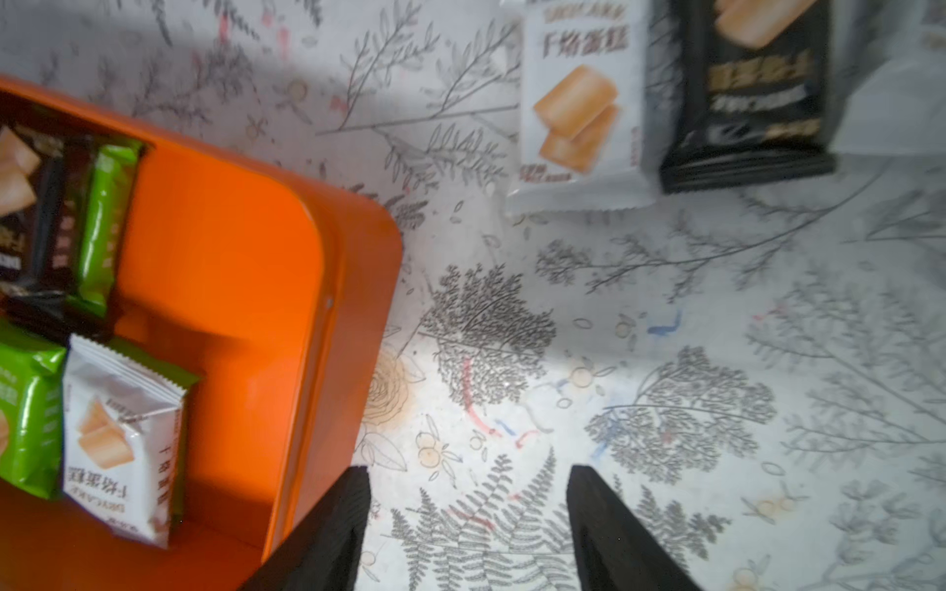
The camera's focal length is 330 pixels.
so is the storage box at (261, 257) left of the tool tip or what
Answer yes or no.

yes

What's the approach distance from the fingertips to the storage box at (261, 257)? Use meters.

0.083m

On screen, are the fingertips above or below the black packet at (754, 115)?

below

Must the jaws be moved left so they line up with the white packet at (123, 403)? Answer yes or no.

yes

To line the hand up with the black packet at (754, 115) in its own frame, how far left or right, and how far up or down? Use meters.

0.093m right / 0.089m up

